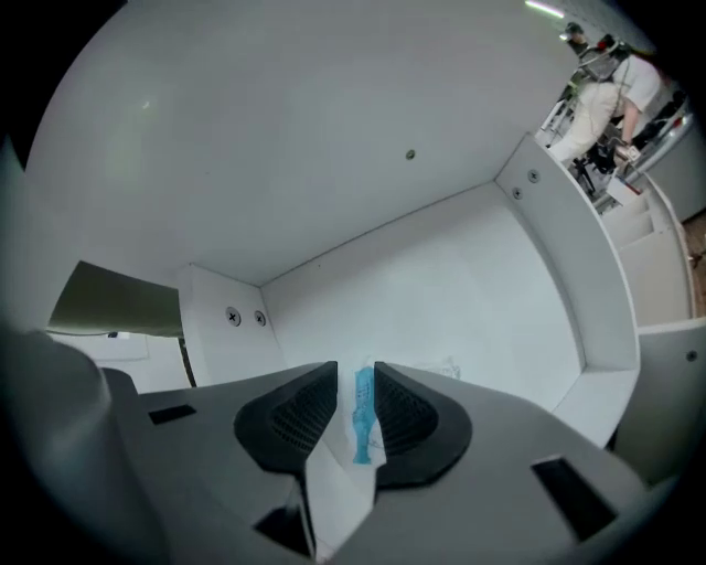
Operator: what depth is point column 319, row 252 at
Robot: approx. 160 mm
Operator: How far back from the lens is point column 496, row 309?
Robot: approx. 133 mm
Operator: need distance point column 510, row 306 to point column 421, row 295
Robot: approx. 96 mm
Operator: how far point column 496, row 309 from point column 269, row 308
Robot: approx. 231 mm
Operator: Depth reading at point column 307, row 242?
Robot: approx. 135 mm
Operator: Quick one: depth of point column 269, row 308?
Robot: approx. 166 mm
Operator: I want to know how far point column 510, row 306 is from the camera.
Robot: approx. 131 mm
